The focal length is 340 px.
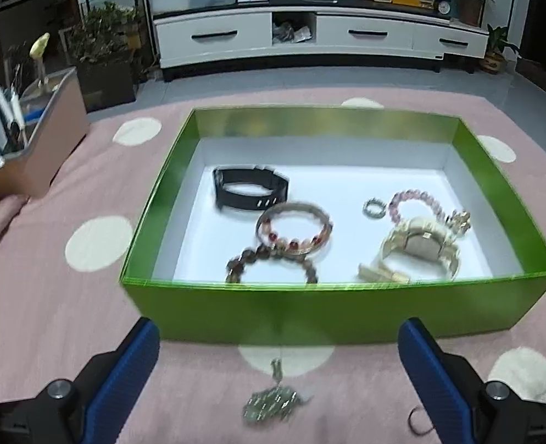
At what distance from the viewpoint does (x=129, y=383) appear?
8.5 centimetres

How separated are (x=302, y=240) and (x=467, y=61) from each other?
92.39 inches

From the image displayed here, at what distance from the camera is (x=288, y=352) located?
0.710ft

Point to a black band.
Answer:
(250,189)

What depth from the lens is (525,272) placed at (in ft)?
0.654

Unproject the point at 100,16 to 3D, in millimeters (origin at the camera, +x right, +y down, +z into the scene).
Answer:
(-933, -1111, 1404)

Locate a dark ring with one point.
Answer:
(418, 422)

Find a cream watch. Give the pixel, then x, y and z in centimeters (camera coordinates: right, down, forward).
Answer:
[421,246], at (11.8, 1.9, 25.2)

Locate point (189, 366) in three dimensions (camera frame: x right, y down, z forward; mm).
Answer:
(-57, 97, 210)

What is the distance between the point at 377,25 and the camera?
160.1 cm

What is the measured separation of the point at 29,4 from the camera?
207.3 cm

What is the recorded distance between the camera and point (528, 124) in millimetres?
1432

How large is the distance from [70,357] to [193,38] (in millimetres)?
1716

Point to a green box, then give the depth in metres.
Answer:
(333,306), 0.176 metres

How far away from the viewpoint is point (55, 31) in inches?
103.24

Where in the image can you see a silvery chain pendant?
[272,403]

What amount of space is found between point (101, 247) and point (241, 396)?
0.622ft

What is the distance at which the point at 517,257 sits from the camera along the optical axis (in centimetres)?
21.2

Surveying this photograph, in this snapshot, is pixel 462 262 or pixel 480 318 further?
pixel 462 262

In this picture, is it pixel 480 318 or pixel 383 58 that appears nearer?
pixel 480 318

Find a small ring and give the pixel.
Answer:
(374, 208)

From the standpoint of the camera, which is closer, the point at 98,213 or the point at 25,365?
the point at 25,365

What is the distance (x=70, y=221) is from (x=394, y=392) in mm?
338
